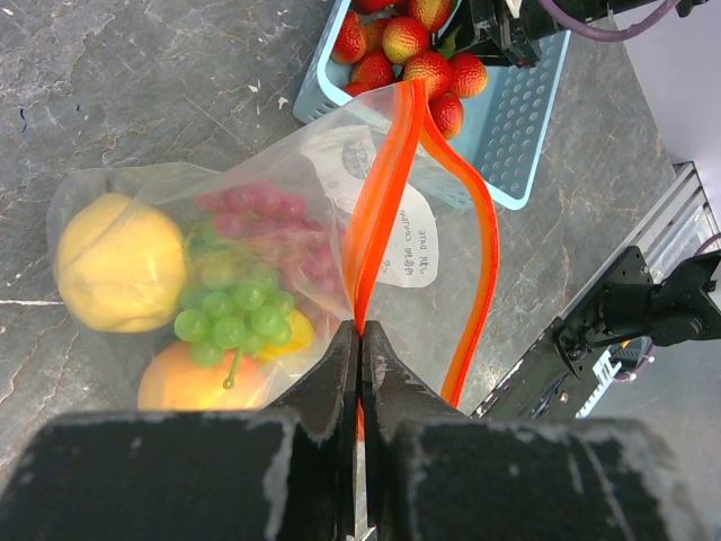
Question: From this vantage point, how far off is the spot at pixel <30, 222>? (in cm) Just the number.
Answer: 28

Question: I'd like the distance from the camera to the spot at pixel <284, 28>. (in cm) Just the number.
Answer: 37

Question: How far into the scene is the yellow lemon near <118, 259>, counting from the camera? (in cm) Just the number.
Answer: 24

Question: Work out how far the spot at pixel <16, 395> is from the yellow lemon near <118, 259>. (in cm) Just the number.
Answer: 12

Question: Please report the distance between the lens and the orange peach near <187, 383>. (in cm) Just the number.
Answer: 26

